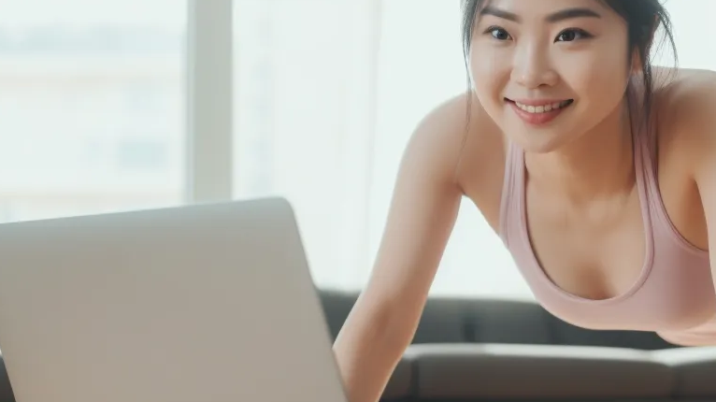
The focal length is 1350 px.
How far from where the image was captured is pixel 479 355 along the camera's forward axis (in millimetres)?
3090

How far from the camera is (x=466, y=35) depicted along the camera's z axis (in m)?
1.33

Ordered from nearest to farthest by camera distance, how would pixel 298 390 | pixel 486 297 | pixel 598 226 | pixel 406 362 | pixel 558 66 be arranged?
pixel 298 390 < pixel 558 66 < pixel 598 226 < pixel 406 362 < pixel 486 297

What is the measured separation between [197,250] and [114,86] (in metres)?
3.37

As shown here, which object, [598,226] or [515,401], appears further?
[515,401]

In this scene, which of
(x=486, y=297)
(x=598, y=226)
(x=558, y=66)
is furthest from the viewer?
(x=486, y=297)

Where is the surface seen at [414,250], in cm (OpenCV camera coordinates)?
(6, 5, 142)

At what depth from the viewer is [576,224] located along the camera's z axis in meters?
1.48

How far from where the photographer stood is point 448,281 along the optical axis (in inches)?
167

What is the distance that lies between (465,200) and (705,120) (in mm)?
2955

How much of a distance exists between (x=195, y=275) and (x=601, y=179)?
757 millimetres

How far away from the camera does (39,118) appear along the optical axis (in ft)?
13.0

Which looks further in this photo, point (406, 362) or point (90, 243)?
point (406, 362)

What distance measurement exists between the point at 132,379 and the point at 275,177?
327 cm

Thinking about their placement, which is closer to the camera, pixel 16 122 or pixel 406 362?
pixel 406 362

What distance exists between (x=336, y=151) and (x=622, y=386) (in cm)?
123

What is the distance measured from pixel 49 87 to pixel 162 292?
3.30 metres

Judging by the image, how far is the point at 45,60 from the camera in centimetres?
397

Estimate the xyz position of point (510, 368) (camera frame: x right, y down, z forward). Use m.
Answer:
(0.35, 0.39, 3.10)

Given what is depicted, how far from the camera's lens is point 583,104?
47.4 inches

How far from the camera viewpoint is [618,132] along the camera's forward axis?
4.58 ft

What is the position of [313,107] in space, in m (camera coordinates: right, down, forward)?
(-0.14, -0.28, 4.11)

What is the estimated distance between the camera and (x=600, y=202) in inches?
57.5
